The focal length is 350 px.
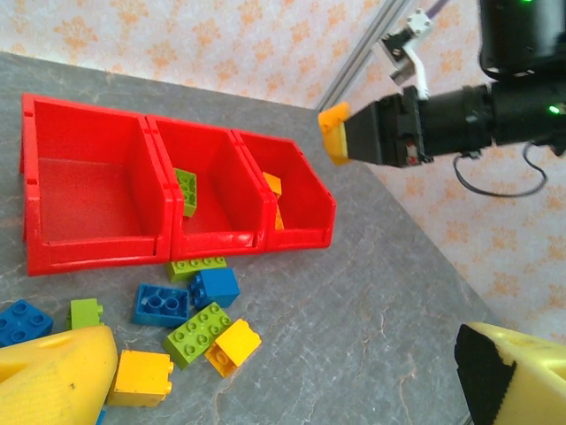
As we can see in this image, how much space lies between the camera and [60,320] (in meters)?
0.295

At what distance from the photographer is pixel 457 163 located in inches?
29.92

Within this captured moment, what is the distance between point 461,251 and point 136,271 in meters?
0.686

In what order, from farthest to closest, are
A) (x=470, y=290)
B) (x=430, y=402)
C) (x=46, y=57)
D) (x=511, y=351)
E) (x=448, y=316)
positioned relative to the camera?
(x=470, y=290) > (x=448, y=316) > (x=46, y=57) > (x=430, y=402) > (x=511, y=351)

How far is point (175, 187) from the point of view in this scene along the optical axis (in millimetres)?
357

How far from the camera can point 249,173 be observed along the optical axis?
44.1cm

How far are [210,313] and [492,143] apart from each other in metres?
0.305

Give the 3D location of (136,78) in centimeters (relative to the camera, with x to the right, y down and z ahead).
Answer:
(-25.0, -23.8, 60.9)

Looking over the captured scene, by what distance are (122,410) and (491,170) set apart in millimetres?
759

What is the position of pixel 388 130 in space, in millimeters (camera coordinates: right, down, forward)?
(103, -78, 326)

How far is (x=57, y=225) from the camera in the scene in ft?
1.147

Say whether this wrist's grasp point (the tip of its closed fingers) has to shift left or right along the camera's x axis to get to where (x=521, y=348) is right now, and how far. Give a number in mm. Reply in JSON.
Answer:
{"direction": "right", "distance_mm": 51}

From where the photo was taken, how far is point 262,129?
71.3 cm

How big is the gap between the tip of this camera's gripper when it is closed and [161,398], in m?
0.233

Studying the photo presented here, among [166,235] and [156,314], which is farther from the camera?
[166,235]

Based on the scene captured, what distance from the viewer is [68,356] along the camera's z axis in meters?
0.078

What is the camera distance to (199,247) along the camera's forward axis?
37.5cm

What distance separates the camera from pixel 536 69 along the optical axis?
26.6 cm

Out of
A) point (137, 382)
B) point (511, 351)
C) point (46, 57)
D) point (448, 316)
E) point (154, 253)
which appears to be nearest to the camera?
point (511, 351)

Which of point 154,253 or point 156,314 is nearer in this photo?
point 156,314

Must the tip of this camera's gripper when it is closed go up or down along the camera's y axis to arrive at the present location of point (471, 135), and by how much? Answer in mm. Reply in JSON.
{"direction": "up", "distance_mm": 102}

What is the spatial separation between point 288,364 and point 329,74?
76.7cm

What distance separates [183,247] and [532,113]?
33.1 cm

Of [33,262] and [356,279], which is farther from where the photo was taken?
[356,279]

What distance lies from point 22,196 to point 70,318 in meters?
0.157

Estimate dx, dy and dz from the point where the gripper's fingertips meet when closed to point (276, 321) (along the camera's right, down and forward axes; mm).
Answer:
(-4, 92, 314)

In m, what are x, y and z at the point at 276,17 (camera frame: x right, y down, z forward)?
(-0.005, -0.400, 0.706)
